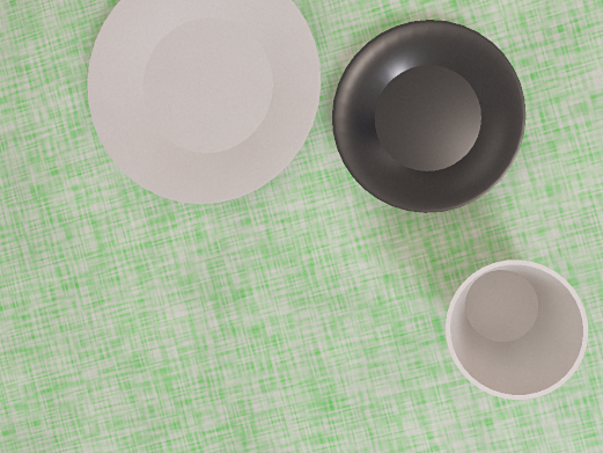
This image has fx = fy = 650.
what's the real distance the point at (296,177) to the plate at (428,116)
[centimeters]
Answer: 12.1 centimetres
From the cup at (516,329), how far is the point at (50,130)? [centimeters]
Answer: 43.4 centimetres
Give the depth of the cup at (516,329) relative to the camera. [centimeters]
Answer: 51.2 centimetres
